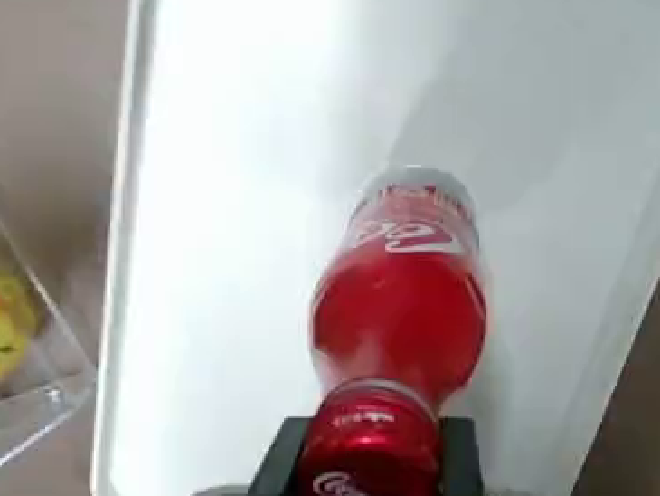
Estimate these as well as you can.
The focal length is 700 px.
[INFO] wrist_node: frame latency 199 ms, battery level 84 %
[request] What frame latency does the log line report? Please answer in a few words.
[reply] 199 ms
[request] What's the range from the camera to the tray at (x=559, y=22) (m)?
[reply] Looks like 0.301 meters.
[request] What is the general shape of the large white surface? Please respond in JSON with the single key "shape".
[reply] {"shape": "rectangular"}
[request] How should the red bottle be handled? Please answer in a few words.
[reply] Hold firmly without squeezing or shaking.
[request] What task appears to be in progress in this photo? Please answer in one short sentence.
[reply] A gripper appears to be grasping or placing a bottle by its cap.
